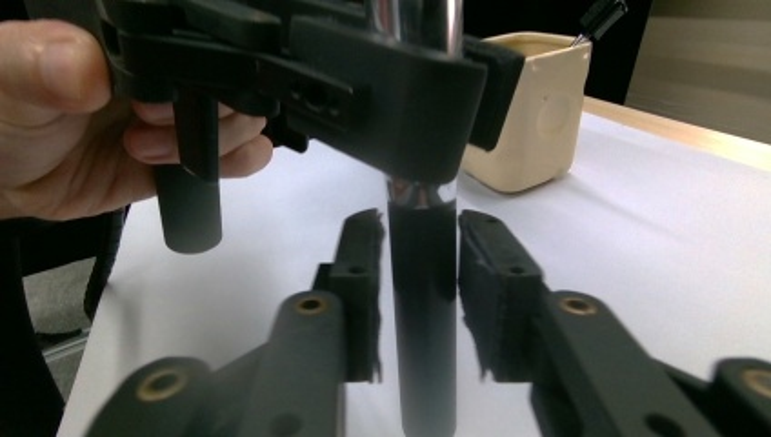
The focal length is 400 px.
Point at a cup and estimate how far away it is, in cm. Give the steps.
Position in the image: (528, 159)
Edge pixels: (511, 191), (542, 32)
Size in the image = sqrt((542 - 511)**2 + (191 - 32)**2) = 162 px
Real size ~ 13.3 cm
Distance from the camera = focal length * real size / size in the image = 400 * 13.3 / 162 = 32.8 cm
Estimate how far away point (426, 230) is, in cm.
8.2
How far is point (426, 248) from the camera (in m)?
0.084
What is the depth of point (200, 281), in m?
0.279
